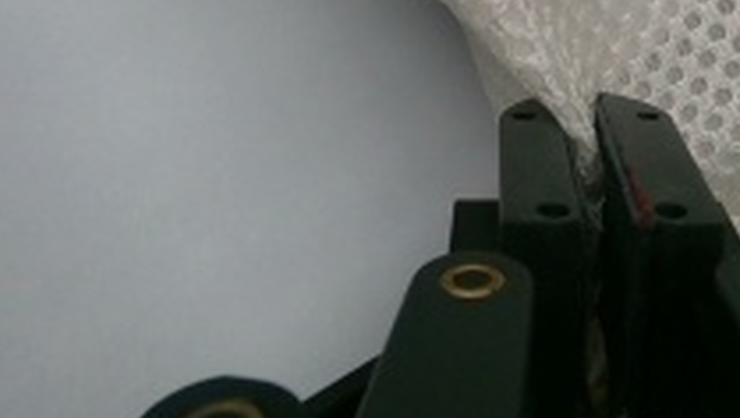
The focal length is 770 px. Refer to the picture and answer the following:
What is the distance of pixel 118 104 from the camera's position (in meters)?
0.164

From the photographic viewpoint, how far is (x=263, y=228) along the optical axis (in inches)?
5.60

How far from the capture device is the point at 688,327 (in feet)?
0.248

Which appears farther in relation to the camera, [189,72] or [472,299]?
[189,72]

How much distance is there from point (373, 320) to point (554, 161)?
51 millimetres

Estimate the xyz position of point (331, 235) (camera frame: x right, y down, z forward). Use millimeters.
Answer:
(-6, 4, 139)

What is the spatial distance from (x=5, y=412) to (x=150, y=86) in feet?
0.215

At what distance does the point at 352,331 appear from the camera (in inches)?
5.05

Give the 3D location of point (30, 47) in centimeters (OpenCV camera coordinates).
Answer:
(-7.2, -3.5, 17.6)

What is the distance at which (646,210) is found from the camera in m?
0.076

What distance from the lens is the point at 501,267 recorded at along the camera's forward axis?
0.072 meters

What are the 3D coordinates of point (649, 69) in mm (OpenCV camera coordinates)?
(45, -22, 117)

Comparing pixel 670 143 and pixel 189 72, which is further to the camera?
pixel 189 72

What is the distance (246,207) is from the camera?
0.145m

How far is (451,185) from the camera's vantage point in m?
0.139

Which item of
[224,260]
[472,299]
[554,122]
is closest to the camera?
[472,299]

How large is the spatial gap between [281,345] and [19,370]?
4.2cm

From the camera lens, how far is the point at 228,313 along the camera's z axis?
0.135 m

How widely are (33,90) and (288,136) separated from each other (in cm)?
5.7

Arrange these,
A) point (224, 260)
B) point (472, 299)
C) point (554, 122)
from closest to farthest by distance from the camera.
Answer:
point (472, 299) → point (554, 122) → point (224, 260)

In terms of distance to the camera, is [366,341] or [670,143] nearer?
[670,143]

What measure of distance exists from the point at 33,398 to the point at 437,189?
0.072m

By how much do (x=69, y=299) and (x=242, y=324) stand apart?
0.031 metres
